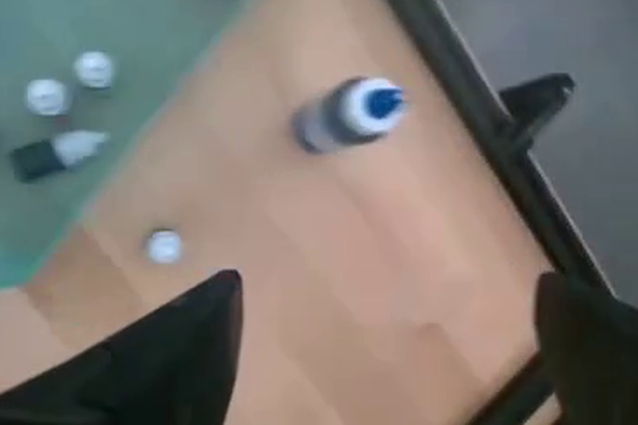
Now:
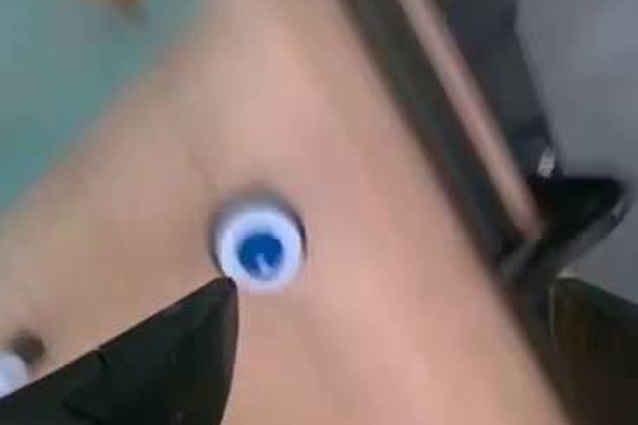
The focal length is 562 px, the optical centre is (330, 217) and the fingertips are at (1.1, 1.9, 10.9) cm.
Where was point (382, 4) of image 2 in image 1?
out of view
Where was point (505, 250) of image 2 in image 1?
[498, 129]
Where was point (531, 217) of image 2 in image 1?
[508, 109]
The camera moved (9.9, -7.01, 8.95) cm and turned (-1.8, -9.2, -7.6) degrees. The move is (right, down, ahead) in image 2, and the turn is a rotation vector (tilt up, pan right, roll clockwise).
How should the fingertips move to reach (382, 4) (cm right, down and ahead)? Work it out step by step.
In image 1: out of view, so can't triangulate
Depth by eye: about 25.9 cm
Right of the camera = (x - centre x) * depth / focal length = (382 - 330) * 25.9 / 562 = 2.4 cm
Down from the camera = (y - centre y) * depth / focal length = (4 - 217) * 25.9 / 562 = -9.8 cm
Offset = (right, down, depth) - fingertips = (2.4, -9.8, 25.9) - (1.1, 1.9, 10.9) = (1.3, -11.7, 15.0) cm
Between the fingers? no
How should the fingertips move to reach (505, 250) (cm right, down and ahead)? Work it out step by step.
In image 1: (498, 129)
Lens distortion: small
Corrected for the turn = (498, 129) rotated by (1.8, 9.2, 7.6) degrees = (616, 135)
Shift in y = 135 - 250 = -115 px
Pixels from centre = 135 - 217 = -82 px
Depth = (focal length * move down - pixels from centre * move ahead) / shift = (562 * (-7.01) - (-82) * 8.95) / (-115) = (-3939.62 - (-733.9)) / (-115) = -3205.72 / (-115) = 27.9 cm
Right of the camera = (x - centre x) * depth / focal length = (505 - 330) * 27.9 / 562 = 8.7 cm
Down from the camera = (y - centre y) * depth / focal length = (250 - 217) * 27.9 / 562 = 1.6 cm
Offset = (right, down, depth) - fingertips = (8.7, 1.6, 27.9) - (1.1, 1.9, 10.9) = (7.6, -0.3, 17.0) cm
Between the fingers? no
